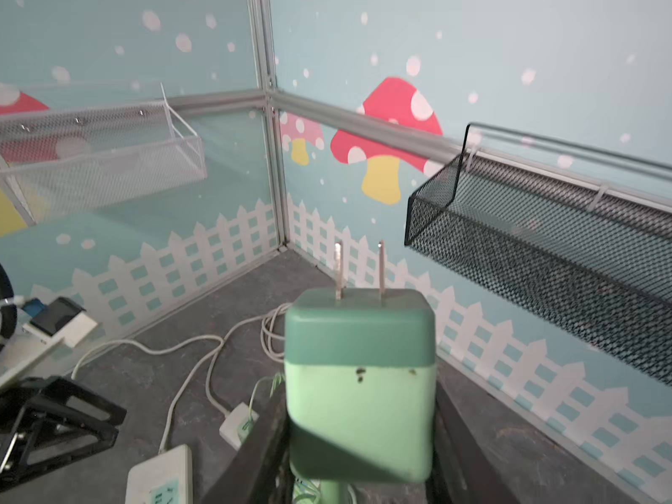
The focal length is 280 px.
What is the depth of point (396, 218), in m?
0.631
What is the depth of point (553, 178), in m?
0.383
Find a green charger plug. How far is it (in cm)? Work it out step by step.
Location: (360, 334)
Endpoints: (284, 361), (435, 363)
Span in pixels = √((435 - 284)² + (363 - 361)²) = 151 px
True span ≈ 4.0 cm
Depth = focal length × true span / span in pixels = 280 × 4.0 / 151 = 7.4 cm
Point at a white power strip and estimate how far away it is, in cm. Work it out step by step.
Location: (161, 478)
Endpoints: (128, 474), (192, 474)
Span in pixels = 192 - 128 = 64 px
True span ≈ 9.1 cm
Depth = focal length × true span / span in pixels = 280 × 9.1 / 64 = 39.8 cm
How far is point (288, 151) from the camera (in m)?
0.794
